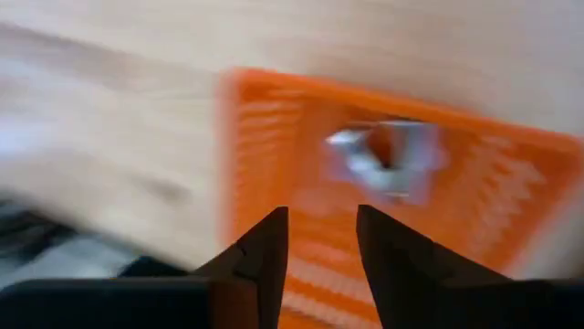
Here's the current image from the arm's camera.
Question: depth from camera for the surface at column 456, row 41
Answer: Roughly 12.6 cm.

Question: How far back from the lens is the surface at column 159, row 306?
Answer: Maybe 3.6 cm.

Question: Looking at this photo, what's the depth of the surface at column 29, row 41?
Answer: That's 19.8 cm.

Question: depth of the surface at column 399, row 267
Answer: 7.2 cm, roughly.

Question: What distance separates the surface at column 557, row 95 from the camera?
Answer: I'd estimate 12.6 cm.

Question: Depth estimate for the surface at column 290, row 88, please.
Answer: Estimated at 15.8 cm.

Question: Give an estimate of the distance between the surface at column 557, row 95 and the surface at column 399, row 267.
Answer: They're about 11.7 cm apart.

